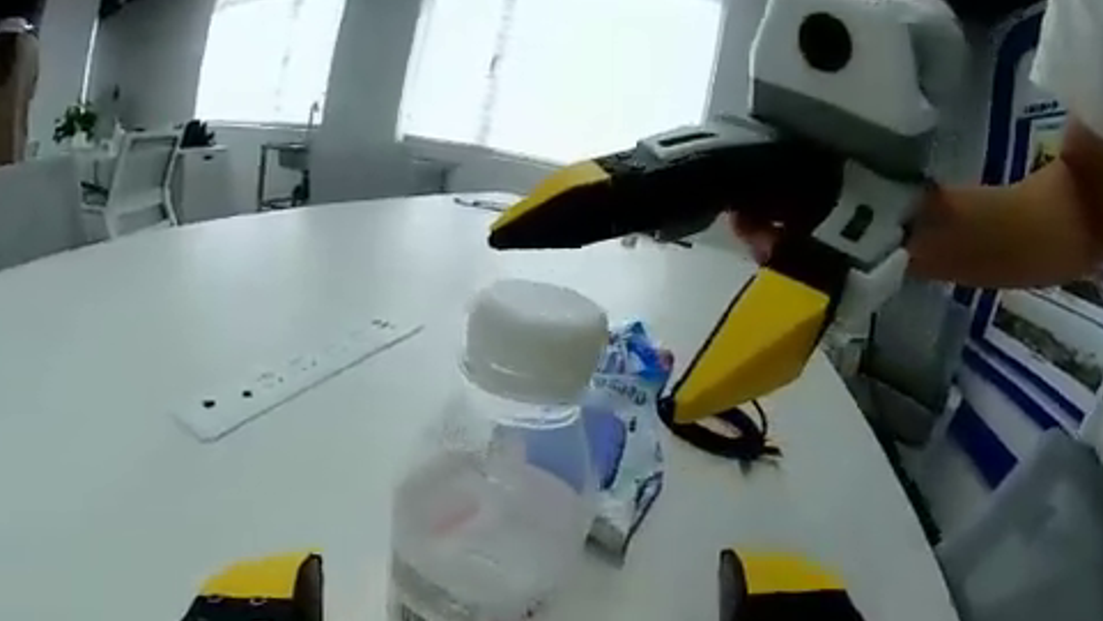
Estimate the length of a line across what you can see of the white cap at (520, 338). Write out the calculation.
True span: about 3.0 cm
Opposite edges: (468, 328), (599, 354)
Apparent span = sqrt((599 - 468)^2 + (354 - 328)^2) = 134 px
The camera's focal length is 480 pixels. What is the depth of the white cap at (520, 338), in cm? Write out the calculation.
Distance = focal length * true span / apparent span = 480 * 3.0 / 134 = 10.7 cm
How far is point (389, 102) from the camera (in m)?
2.668
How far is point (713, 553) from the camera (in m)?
0.283
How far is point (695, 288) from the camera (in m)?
1.045
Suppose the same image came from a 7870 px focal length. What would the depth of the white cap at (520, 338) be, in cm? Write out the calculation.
Distance = focal length * true span / apparent span = 7870 * 3.0 / 134 = 176.2 cm
